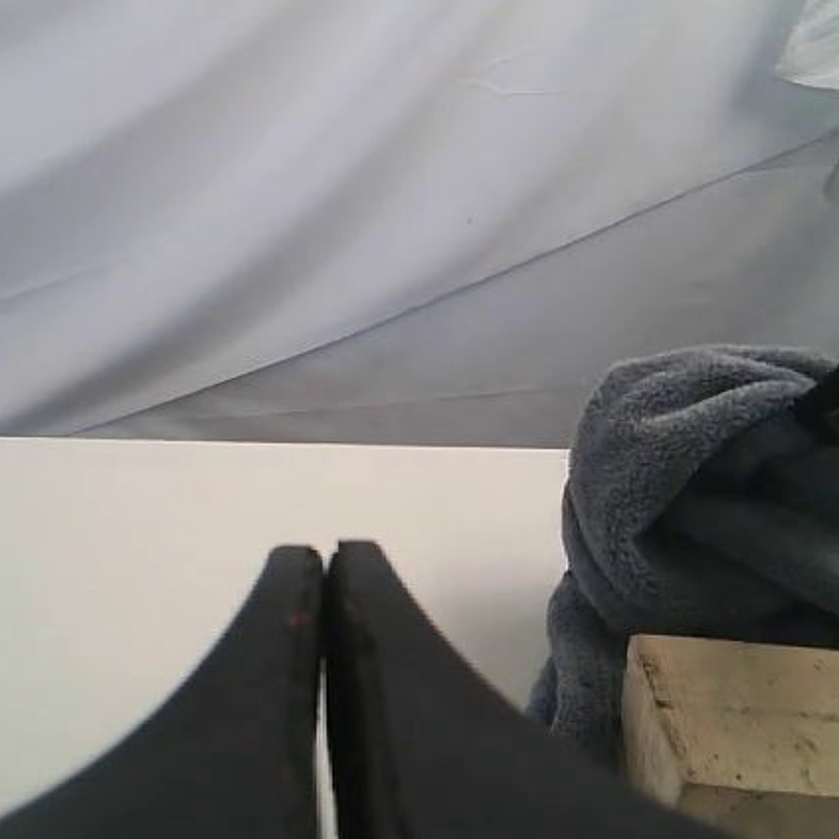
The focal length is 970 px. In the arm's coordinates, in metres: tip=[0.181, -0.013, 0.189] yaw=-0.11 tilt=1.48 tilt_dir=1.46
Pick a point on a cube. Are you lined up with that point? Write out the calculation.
Cube: pixel (770, 754)
Spot straight below the gripper: below the image
Gap right in the image: about 0.093 m
Gap up in the image: about 0.054 m
Image right, in the arm's axes = (cos(yaw), sin(yaw)) = (cos(-0.11), sin(-0.11)) = (0.994, -0.110)
Image up, in the arm's axes = (-sin(yaw), cos(yaw)) = (0.110, 0.994)
Move = gap right * image right + gap up * image up = 0.093 * (0.994, -0.110) + 0.054 * (0.110, 0.994) = (0.098, 0.043) m
Target = tip + move = (0.181, -0.013) + (0.098, 0.043) = (0.279, 0.030) m
Length of the move = sqrt(0.098^2 + 0.043^2) = 0.107 m
Lined up (within 0.02 m)? 0.107 >= 0.02, so no
